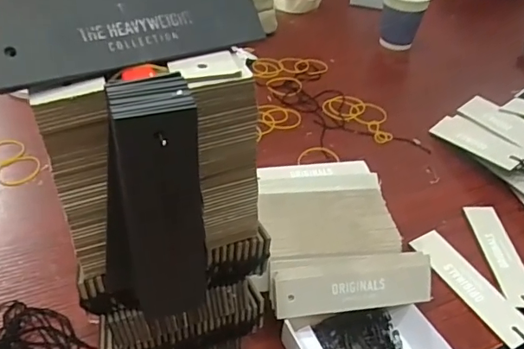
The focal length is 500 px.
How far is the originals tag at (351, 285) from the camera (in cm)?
39.3
